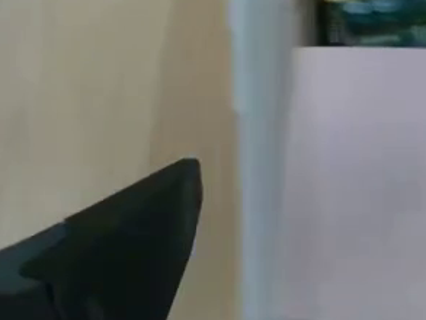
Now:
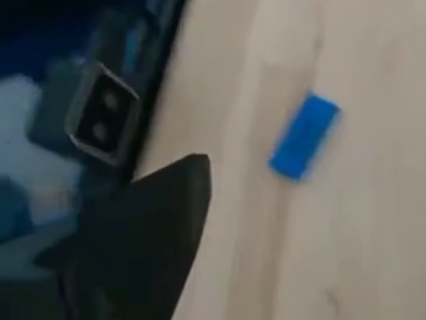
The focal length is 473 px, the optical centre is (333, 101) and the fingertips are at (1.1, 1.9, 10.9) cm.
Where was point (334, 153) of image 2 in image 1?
out of view
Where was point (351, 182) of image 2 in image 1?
[15, 26]
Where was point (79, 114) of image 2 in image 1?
out of view
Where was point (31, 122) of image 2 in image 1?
out of view
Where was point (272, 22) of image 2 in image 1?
out of view
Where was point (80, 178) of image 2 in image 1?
out of view
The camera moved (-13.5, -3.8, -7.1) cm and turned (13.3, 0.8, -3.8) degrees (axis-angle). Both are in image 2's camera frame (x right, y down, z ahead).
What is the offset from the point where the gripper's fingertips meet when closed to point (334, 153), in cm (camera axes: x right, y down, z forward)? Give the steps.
Same point in image 1: out of view, so can't triangulate
Depth by eye ≈ 26.2 cm
Right of the camera = (x − centre x) × depth / focal length = (334 − 333) × 26.2 / 473 = 0.1 cm
Down from the camera = (y − centre y) × depth / focal length = (153 − 101) × 26.2 / 473 = 2.9 cm
Offset = (right, down, depth) − fingertips = (0.1, 2.9, 26.2) − (1.1, 1.9, 10.9) = (-1.0, 1.0, 15.3) cm
Between the fingers? no
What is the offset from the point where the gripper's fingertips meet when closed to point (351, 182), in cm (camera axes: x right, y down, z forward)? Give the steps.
Same point in image 1: (15, 26)
Lens distortion: small
With the camera's turn undone = (15, 26) rotated by (-13.3, -0.8, 3.8) degrees = (12, 115)
Disparity in x = 12 − 351 = -339 px
Pixels from centre = 12 − 333 = -321 px
Depth = (focal length × move right − pixels from centre × move ahead) / disparity = (473 × (-13.5) − (-321) × (-7.1)) / (-339) = (-6385.5 − 2279.1) / (-339) = -8664.6 / (-339) = 25.6 cm
Right of the camera = (x − centre x) × depth / focal length = (351 − 333) × 25.6 / 473 = 1.0 cm
Down from the camera = (y − centre y) × depth / focal length = (182 − 101) × 25.6 / 473 = 4.4 cm
Offset = (right, down, depth) − fingertips = (1.0, 4.4, 25.6) − (1.1, 1.9, 10.9) = (-0.1, 2.5, 14.7) cm
Between the fingers? no
